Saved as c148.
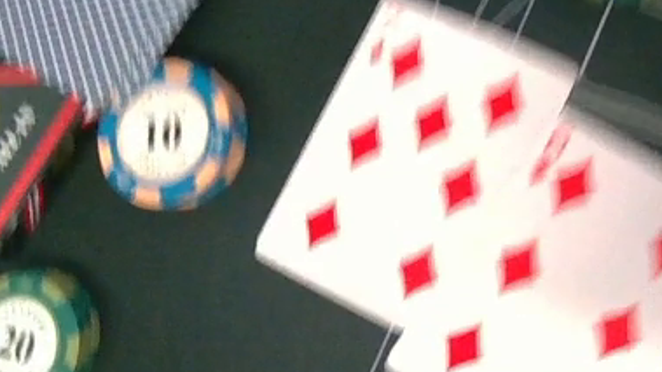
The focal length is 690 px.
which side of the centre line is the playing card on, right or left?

right

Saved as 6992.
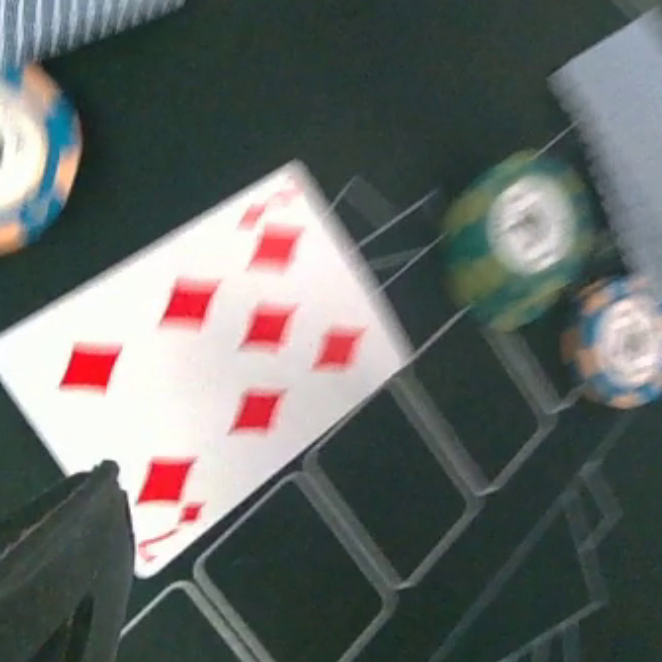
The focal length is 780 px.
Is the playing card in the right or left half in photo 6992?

left

